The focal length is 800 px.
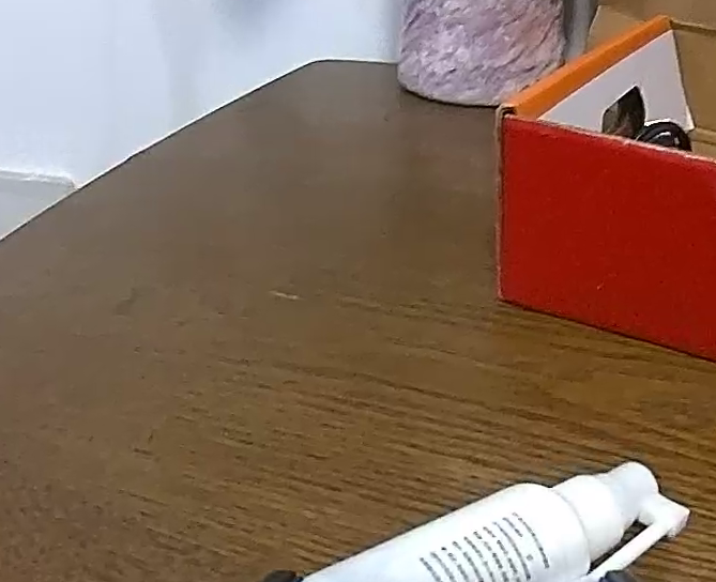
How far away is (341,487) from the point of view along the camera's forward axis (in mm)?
213

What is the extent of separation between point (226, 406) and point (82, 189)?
0.724 ft

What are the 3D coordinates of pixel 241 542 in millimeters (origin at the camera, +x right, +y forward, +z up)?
(-31, 198, -64)

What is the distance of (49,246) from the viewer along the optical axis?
360 millimetres

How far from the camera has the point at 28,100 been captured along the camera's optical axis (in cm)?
84.8

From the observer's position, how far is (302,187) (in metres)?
0.392

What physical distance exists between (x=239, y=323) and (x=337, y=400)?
0.197 feet

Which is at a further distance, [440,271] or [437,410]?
[440,271]

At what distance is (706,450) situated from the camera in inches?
8.39

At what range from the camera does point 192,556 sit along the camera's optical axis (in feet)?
0.638

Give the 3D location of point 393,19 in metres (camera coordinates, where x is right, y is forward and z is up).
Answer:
(0.024, 0.612, 0.217)

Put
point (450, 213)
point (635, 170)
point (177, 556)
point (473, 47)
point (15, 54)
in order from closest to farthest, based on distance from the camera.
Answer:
point (177, 556)
point (635, 170)
point (450, 213)
point (473, 47)
point (15, 54)

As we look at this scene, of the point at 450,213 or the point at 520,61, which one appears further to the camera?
the point at 520,61

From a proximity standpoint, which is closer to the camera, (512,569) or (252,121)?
(512,569)

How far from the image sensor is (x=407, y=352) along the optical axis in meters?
0.265

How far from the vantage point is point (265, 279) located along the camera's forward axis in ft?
1.029

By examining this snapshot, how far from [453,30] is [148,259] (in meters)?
0.247

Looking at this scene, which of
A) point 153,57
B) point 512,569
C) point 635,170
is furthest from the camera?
point 153,57

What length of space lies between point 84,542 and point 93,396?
0.067 meters

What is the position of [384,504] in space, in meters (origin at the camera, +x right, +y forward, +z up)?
(0.007, 0.206, -0.056)

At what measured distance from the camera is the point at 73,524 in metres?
0.207

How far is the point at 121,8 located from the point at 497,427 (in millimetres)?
656

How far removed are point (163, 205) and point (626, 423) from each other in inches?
9.92
